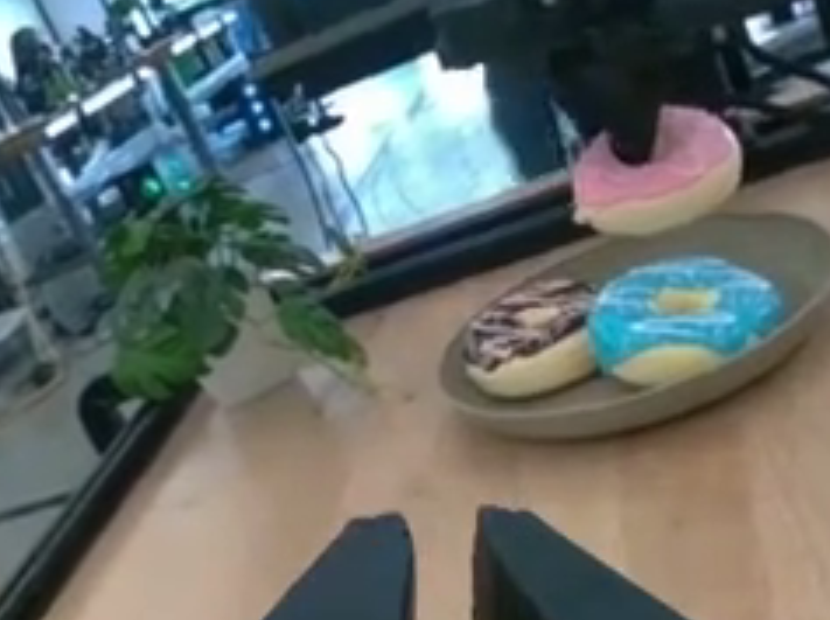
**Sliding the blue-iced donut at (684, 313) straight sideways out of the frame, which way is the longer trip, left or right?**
left

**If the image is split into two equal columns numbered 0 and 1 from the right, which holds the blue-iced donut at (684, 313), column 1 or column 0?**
column 0

